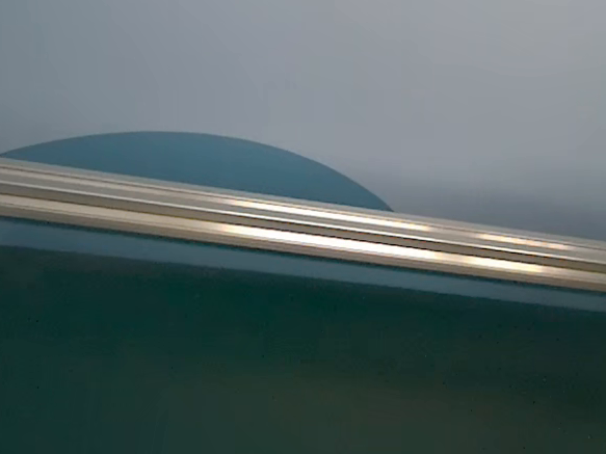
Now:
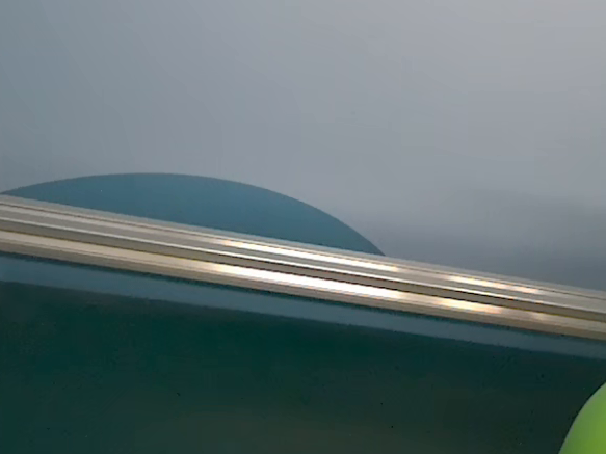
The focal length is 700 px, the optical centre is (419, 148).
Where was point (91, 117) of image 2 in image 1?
[87, 75]
